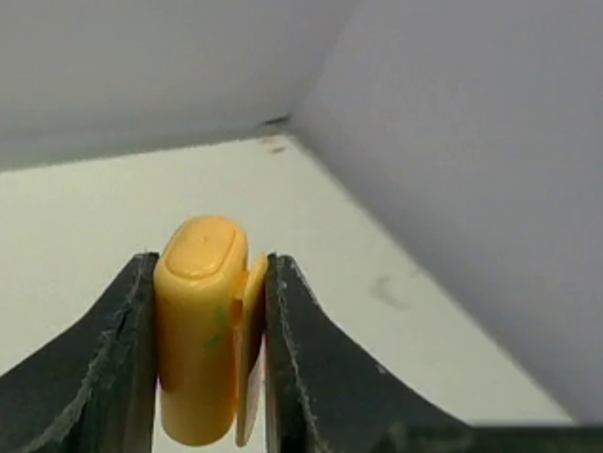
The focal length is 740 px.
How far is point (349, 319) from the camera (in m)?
0.729
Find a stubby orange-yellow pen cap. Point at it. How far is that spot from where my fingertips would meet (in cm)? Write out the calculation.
Where the fingertips would meet: pixel (224, 266), depth ≈ 14.8 cm
Stubby orange-yellow pen cap: pixel (200, 332), depth ≈ 12.3 cm
Forward = object depth − fingertip depth = 12.3 − 14.8 = -2.5 cm
Right of the fingertips ≈ -0.3 cm
Down from the fingertips ≈ 0.7 cm
Straight-line distance = √(forward² + right² + down²) = √((-2.5)² + (-0.3)² + 0.7²) = 2.6 cm
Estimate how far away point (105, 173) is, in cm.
73.8
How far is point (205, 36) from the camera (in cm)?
80.7
